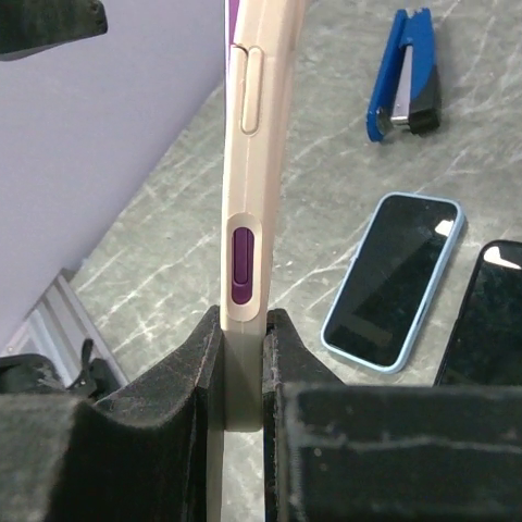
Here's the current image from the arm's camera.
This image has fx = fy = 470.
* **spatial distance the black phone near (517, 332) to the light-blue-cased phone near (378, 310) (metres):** 0.10
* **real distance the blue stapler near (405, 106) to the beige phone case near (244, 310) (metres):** 0.38
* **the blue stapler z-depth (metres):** 0.44
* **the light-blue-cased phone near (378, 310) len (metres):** 0.15
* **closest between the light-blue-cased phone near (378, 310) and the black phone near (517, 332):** black phone
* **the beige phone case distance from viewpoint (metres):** 0.12
